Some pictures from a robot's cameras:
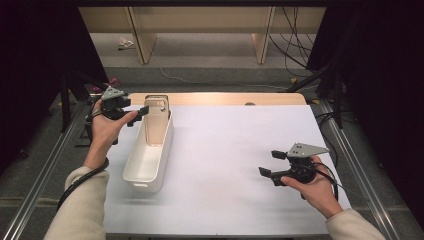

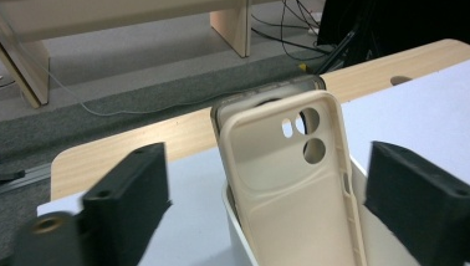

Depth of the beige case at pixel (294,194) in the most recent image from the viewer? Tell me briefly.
17.7 centimetres from the camera.
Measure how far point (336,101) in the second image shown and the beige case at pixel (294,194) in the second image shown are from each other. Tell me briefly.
Best guess: 6.6 centimetres.
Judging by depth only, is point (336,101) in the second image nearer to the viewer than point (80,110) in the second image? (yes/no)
yes
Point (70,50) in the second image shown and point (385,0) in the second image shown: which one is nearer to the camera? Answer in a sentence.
Point (385,0) in the second image shown is nearer the lens.
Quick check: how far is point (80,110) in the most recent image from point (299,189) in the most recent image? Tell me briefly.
Just about 154.8 centimetres.
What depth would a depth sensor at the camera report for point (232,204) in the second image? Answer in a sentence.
It's roughly 16.7 centimetres from the lens.
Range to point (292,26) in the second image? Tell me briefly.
Somewhere near 212.8 centimetres.
